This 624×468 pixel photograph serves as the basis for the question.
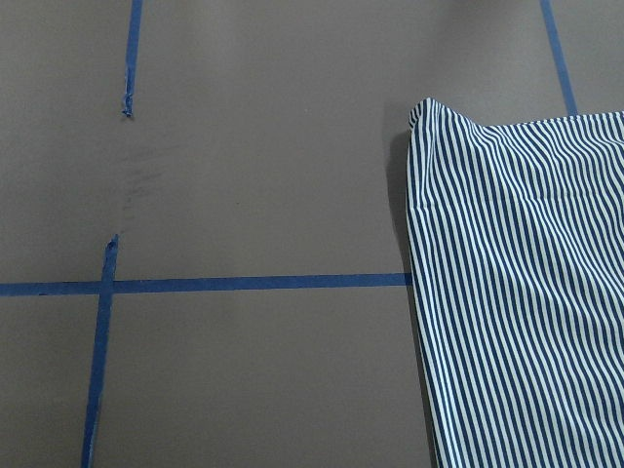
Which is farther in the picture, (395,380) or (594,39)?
(594,39)

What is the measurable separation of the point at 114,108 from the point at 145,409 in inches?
9.84

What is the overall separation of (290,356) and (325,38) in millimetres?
289

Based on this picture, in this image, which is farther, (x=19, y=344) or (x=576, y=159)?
(x=576, y=159)

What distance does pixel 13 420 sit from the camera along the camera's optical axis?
31.5cm

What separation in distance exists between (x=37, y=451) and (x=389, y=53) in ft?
1.400

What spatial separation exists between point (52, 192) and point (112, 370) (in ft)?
0.504

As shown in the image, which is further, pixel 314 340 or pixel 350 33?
pixel 350 33

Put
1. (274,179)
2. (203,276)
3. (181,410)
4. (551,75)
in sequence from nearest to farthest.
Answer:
(181,410)
(203,276)
(274,179)
(551,75)

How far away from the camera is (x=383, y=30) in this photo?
429mm

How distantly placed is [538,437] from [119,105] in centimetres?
42.4

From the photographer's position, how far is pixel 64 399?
12.62 inches

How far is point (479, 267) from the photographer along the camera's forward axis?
13.97 inches

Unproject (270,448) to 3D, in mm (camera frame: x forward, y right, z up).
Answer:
(316, -29, -148)

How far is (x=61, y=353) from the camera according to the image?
330 millimetres

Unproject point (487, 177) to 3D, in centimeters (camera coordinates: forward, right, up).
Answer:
(37.3, 14.4, 4.8)

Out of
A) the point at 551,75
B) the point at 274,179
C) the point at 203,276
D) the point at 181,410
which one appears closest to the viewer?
the point at 181,410

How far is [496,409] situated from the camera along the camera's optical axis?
12.87 inches

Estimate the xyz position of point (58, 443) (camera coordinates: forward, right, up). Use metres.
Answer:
(0.312, -0.175, -0.143)

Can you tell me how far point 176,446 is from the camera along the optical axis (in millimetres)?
314

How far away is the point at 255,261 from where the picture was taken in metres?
0.356

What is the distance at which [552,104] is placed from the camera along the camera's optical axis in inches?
16.23

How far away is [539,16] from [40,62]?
1.548 feet
